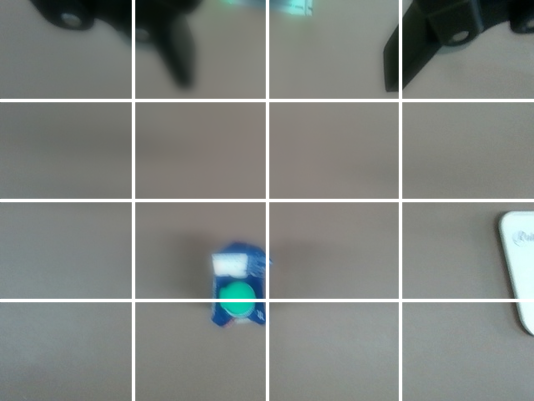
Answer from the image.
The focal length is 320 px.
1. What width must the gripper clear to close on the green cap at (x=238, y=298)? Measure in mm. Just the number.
35
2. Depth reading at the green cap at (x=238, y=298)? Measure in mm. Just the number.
320
